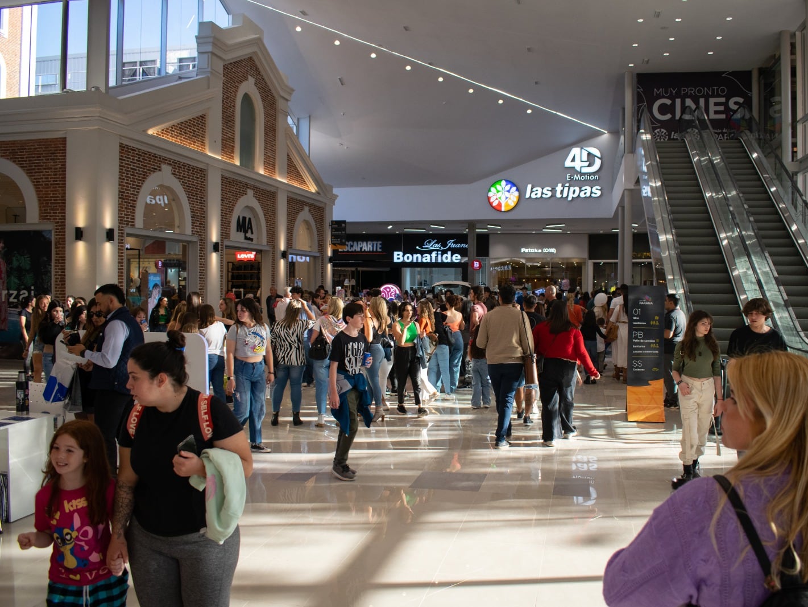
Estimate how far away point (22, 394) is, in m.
5.754
